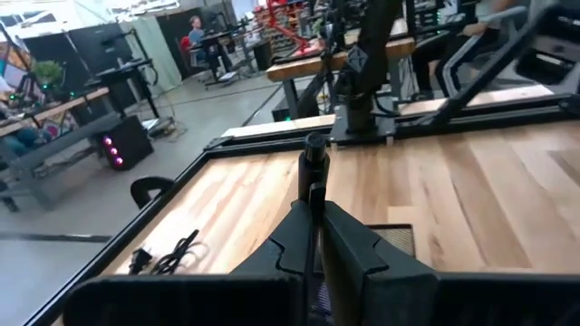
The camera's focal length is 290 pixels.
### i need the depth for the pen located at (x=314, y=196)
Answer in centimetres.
10.0

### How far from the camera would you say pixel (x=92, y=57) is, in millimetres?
3597

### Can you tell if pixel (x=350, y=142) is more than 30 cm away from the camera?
Yep

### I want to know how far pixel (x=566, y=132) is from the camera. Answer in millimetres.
454

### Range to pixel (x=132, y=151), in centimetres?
340.3

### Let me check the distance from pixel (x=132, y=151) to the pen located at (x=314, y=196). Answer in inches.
149.5

